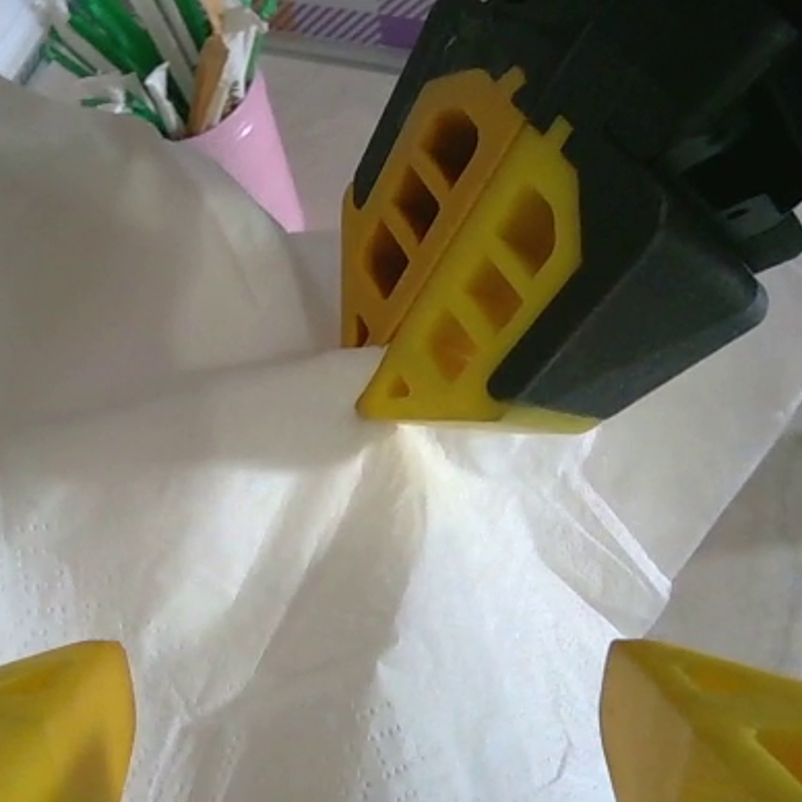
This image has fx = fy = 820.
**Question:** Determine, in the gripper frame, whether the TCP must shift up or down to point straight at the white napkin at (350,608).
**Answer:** down

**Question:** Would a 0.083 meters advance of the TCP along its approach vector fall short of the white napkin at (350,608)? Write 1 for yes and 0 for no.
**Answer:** 0

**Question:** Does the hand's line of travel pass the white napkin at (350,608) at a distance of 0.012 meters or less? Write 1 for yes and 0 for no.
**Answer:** 0

